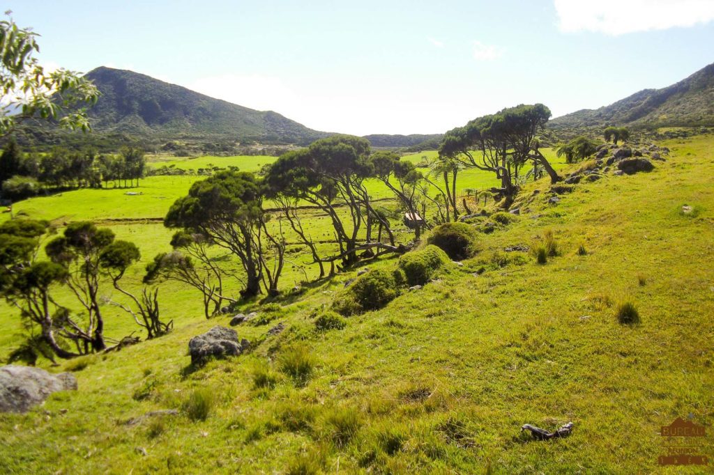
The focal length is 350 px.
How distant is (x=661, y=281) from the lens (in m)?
10.6

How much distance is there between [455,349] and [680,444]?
4502 mm

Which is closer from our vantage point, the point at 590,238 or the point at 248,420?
the point at 248,420

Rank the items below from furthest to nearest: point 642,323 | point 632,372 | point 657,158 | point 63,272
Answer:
1. point 657,158
2. point 63,272
3. point 642,323
4. point 632,372

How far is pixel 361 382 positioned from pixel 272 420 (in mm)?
2217

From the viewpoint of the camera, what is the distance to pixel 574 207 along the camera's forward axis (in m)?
22.5

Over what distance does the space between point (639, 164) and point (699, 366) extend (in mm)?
28490

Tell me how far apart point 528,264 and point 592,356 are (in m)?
7.50

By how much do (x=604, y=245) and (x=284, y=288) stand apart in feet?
73.2

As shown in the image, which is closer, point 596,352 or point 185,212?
point 596,352

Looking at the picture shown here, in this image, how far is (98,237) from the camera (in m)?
23.9

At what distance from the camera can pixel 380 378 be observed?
852 cm

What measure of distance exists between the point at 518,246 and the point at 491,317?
7.85 meters

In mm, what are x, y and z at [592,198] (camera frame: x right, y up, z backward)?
(15685, 2626, -23438)

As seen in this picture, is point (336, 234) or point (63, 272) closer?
point (63, 272)

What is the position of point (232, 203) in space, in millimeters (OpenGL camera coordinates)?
(-9065, 2463, -25609)

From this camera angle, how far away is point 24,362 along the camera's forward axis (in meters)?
19.7

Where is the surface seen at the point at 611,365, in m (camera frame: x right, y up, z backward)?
(5.38, -2.70, -7.42)

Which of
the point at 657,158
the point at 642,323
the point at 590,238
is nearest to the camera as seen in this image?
the point at 642,323

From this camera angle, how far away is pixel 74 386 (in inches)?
434

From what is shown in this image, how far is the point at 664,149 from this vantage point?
41.6 m

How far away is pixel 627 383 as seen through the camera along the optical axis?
267 inches

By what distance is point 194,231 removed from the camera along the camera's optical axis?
28.2m
